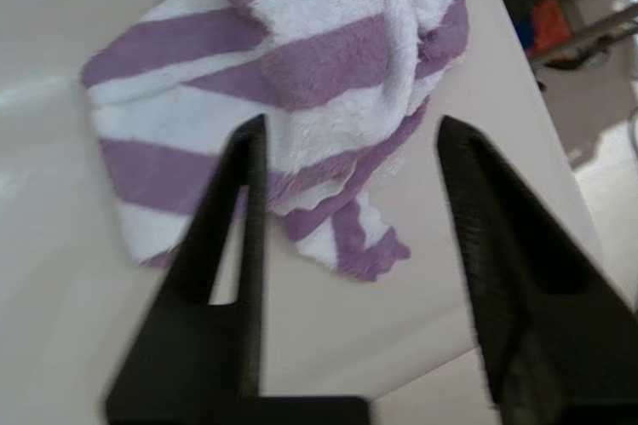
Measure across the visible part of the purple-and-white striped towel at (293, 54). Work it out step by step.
True size ≈ 15.1 cm
Opposite edges: (114, 41), (445, 66)
Apparent size = √((445 − 114)² + (66 − 41)²) = 332 px
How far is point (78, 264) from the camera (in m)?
0.237
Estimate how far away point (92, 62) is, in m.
0.241
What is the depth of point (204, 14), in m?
0.252
